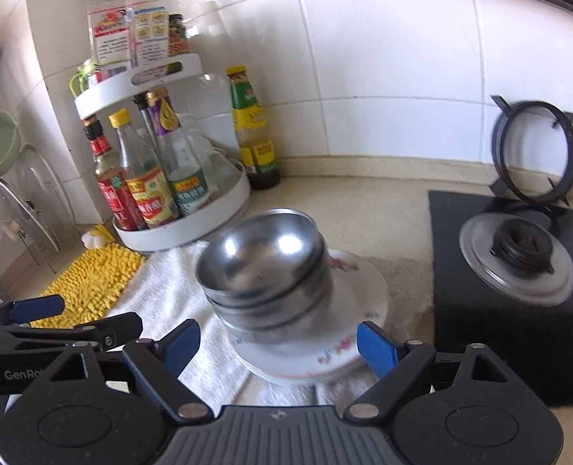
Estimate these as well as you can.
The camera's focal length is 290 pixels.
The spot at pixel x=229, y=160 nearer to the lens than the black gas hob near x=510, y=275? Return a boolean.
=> false
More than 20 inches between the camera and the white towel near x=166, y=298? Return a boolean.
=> false
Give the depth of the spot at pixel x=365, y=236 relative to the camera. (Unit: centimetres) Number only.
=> 41.4
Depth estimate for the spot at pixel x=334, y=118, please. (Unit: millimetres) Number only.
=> 537
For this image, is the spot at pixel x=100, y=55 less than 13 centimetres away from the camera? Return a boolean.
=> false
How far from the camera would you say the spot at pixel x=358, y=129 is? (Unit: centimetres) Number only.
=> 53.3
